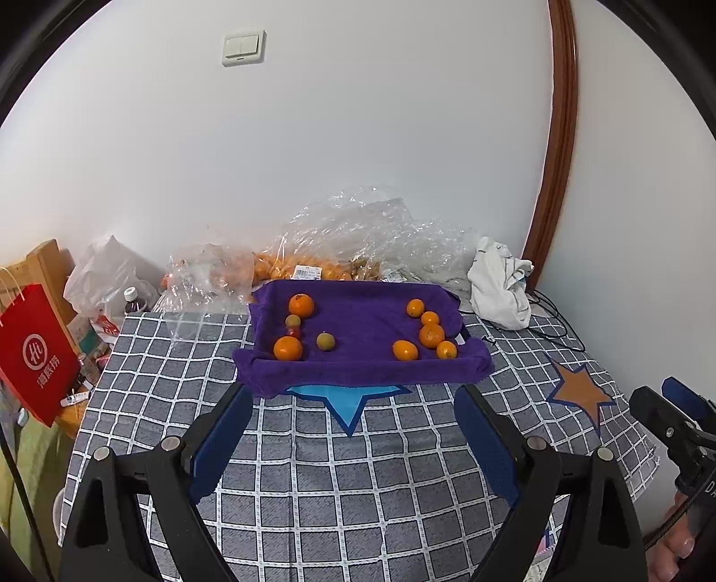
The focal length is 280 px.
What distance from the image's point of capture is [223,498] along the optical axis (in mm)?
211

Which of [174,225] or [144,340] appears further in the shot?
[174,225]

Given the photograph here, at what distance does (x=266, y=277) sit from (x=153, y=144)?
43.2 cm

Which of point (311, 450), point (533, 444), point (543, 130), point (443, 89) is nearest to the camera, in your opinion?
point (533, 444)

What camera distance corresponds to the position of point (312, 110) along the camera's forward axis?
44.9cm

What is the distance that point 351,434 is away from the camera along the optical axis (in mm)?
301

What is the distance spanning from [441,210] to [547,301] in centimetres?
40.2

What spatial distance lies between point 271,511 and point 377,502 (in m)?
0.107

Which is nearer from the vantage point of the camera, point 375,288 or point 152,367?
point 152,367

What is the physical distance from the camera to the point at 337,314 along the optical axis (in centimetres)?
48.1

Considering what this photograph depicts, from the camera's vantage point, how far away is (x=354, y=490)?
0.794ft

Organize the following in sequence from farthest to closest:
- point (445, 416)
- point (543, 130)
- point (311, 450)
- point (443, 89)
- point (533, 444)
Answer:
point (543, 130)
point (443, 89)
point (445, 416)
point (311, 450)
point (533, 444)

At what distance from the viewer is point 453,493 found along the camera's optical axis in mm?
239

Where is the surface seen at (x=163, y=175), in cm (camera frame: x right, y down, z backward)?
(-43.4, -30.8, -46.0)

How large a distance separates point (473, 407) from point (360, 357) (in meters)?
0.311

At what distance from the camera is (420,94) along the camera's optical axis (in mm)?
447

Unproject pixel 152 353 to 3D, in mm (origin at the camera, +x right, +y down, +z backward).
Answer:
(-321, 68, -352)

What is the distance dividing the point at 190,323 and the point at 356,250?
0.369 metres

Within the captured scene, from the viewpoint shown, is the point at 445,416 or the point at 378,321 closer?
the point at 445,416

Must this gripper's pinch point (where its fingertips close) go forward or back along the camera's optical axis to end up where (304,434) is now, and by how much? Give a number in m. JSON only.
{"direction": "forward", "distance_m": 0.163}

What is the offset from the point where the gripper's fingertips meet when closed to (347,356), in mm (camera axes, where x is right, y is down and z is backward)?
(-9, 32, -269)

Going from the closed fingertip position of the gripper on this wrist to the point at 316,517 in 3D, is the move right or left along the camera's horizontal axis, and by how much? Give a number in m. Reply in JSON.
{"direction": "left", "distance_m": 0.036}

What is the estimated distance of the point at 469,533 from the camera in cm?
19.8

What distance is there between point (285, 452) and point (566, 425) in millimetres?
400

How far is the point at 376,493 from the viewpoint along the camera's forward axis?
24.2 cm

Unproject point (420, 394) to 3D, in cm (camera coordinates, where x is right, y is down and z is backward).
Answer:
(9.2, 11.4, -36.0)

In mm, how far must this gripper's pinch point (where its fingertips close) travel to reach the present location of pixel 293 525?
196
